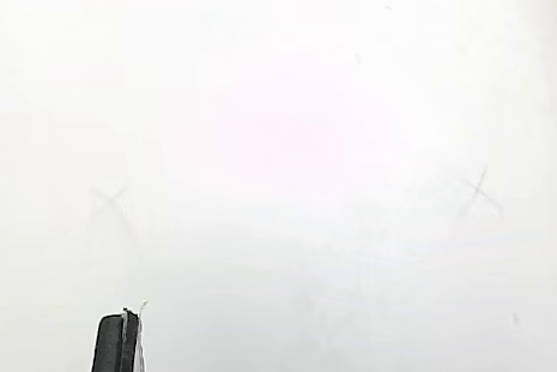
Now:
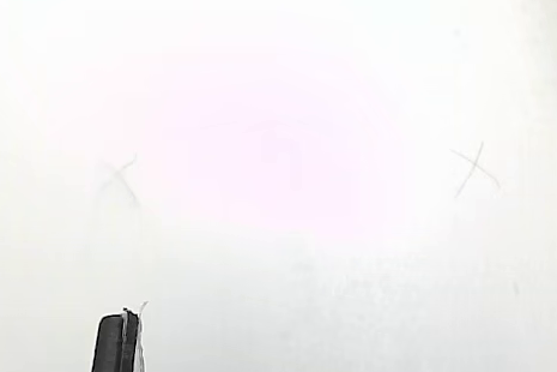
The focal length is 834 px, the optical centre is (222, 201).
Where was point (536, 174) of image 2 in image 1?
[538, 198]
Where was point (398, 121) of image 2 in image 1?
[398, 143]
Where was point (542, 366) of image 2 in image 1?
out of view
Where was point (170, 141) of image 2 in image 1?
[164, 165]
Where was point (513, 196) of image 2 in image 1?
[514, 221]
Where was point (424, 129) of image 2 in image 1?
[425, 151]
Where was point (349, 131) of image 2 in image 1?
[347, 154]
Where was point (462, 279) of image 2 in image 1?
[460, 308]
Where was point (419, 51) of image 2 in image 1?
[422, 66]
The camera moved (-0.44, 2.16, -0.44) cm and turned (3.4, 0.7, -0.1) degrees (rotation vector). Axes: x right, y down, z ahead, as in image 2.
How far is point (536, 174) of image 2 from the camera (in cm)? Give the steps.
Match in image 1: (538, 198)
Lens distortion: too large to triangulate
Depth ≈ 24.0 cm
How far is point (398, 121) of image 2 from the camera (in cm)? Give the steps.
Match in image 1: (398, 143)
Lens distortion: small
Corrected for the turn = (398, 143) rotated by (-3.4, -0.7, 0.1) degrees = (387, 193)
Parallax in y = 193 − 121 = 72 px
Pixels from centre = 193 − 201 = -8 px
Depth = (focal length × move down − pixels from centre × move ahead) ÷ parallax = (834 × 2.16 − (-8) × (-0.44)) ÷ 72 = (1801.44 − 3.52) ÷ 72 = 1797.92 ÷ 72 = 25.0 cm
